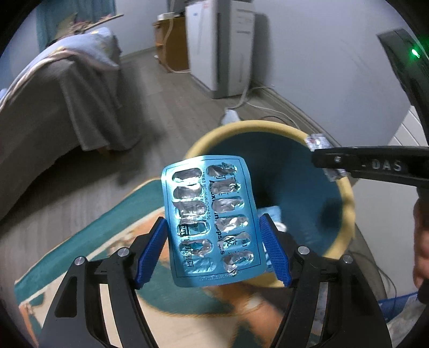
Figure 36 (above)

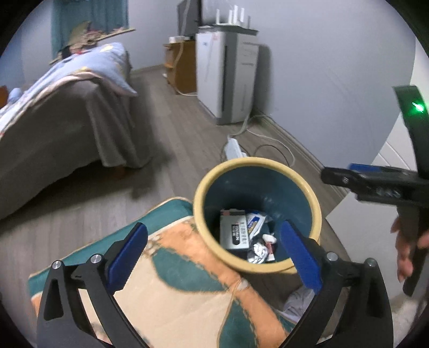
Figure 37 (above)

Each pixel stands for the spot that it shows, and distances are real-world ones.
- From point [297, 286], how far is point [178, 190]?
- roughly 22.2 inches
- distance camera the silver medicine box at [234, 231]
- roughly 16.0 inches
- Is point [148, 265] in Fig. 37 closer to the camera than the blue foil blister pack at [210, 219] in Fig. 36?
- no
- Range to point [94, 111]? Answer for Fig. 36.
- roughly 15.4 inches
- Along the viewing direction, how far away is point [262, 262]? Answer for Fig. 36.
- roughly 4.1 inches
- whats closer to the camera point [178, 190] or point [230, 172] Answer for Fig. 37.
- point [230, 172]
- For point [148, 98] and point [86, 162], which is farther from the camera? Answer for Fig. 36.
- point [148, 98]
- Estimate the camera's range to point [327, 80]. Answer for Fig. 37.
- roughly 18.4 inches
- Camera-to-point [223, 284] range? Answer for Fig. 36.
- roughly 3.8 inches
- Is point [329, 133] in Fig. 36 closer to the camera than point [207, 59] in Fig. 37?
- yes
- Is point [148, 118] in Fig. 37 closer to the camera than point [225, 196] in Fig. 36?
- no
